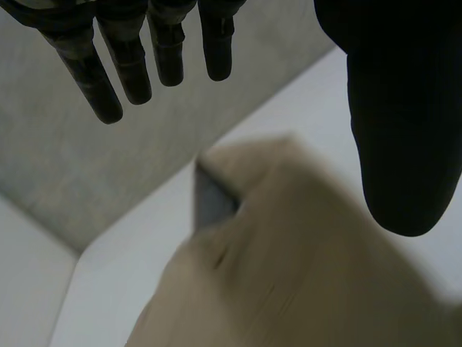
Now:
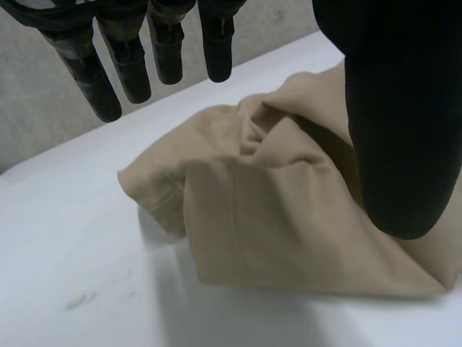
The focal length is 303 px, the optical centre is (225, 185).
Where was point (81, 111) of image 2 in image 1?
[145, 168]
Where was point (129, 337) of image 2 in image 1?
out of view
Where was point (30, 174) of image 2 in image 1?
[109, 255]
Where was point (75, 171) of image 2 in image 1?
[161, 251]
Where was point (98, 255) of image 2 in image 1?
out of view
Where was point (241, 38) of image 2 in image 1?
[306, 35]
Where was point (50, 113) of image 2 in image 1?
[114, 178]
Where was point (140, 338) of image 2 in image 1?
out of view
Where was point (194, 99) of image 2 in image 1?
[274, 124]
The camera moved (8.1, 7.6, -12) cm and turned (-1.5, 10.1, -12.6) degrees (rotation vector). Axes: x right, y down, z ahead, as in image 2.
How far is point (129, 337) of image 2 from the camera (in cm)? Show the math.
In image 1: out of view, so can't triangulate
Estimated depth ≈ 20.8 cm
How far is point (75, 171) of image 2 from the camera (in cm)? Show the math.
In image 1: (161, 251)
Lens distortion: small
Without the rotation = (161, 251) rotated by (1.5, -10.1, 12.6) degrees = (90, 224)
Disparity in y = 224 - 171 = 53 px
Pixels from centre = 224 - 185 = 39 px
Depth = (focal length × move down - pixels from centre × move ahead) / disparity = (303 × 7.6 - 39 × (-12)) / 53 = (2302.8 - (-468)) / 53 = 2770.8 / 53 = 52.3 cm
